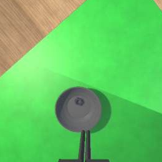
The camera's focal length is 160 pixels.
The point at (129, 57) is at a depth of 43.8 cm.
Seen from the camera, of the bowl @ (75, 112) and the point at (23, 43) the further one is the point at (23, 43).
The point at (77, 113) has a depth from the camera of 45.3 cm.
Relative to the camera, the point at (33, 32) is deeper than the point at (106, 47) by 69.5 cm.
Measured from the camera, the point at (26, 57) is 45.5 cm away.
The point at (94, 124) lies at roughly 41.9 cm from the camera.
